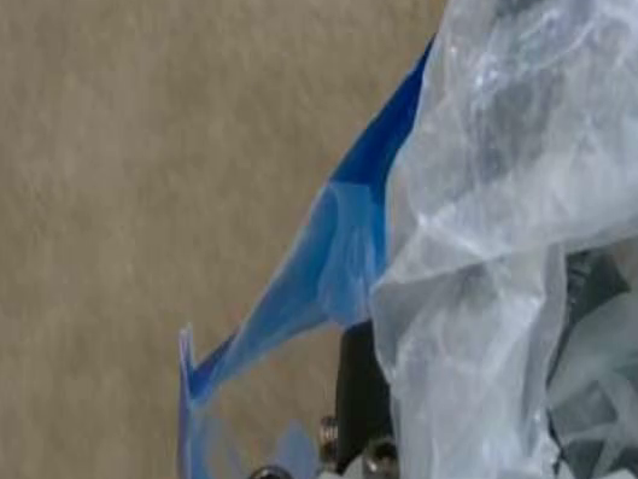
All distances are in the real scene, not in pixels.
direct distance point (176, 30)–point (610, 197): 46.8 cm
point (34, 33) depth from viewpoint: 50.9 cm
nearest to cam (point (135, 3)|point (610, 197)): Point (610, 197)
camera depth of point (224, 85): 50.0 cm
